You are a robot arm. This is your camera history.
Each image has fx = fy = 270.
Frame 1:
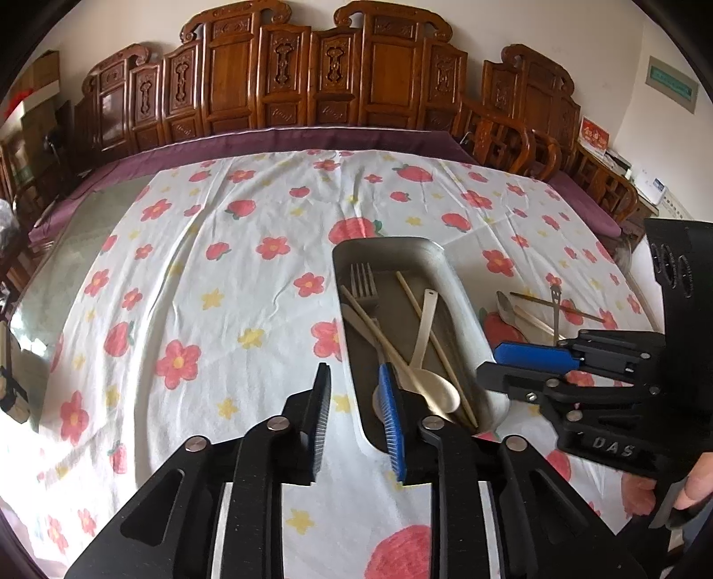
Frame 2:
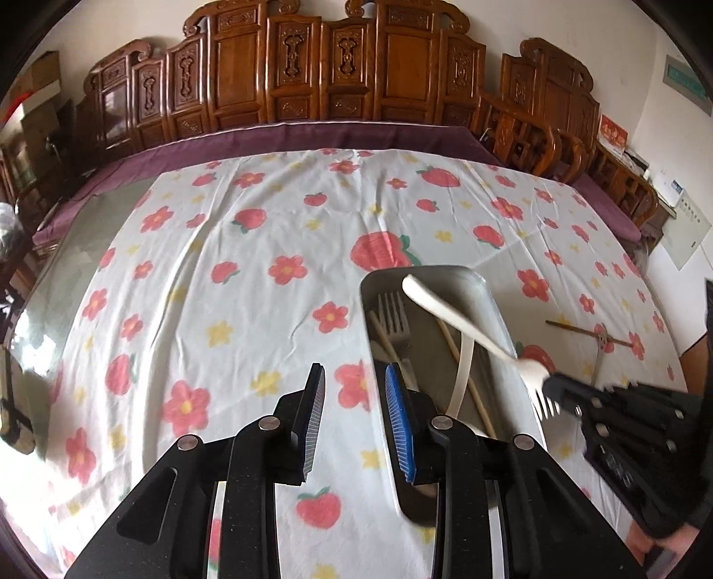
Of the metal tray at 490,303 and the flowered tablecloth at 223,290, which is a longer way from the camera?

flowered tablecloth

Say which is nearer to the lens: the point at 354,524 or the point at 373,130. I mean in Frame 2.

point at 354,524

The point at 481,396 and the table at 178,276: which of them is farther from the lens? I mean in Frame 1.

table at 178,276

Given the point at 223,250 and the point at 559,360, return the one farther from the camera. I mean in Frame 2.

point at 223,250

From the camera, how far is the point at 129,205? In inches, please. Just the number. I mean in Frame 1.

16.0

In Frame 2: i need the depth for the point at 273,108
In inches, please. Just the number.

35.3

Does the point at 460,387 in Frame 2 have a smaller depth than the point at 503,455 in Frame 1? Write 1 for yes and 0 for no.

0

